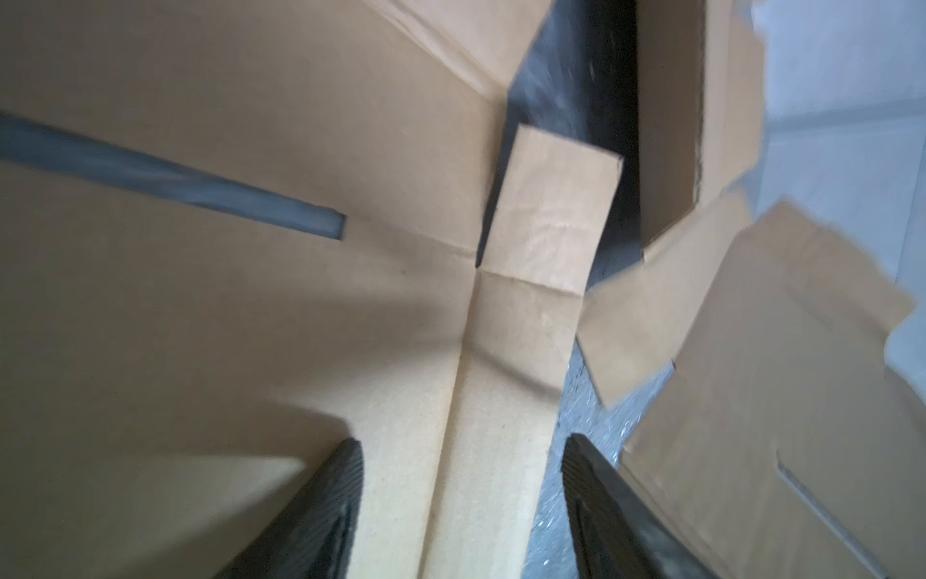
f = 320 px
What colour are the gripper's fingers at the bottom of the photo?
Black

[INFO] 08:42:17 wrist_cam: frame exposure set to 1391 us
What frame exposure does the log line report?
1391 us

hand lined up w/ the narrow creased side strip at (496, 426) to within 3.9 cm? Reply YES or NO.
YES

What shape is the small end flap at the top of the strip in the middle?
Roughly rectangular

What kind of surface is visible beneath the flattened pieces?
A dark grey surface

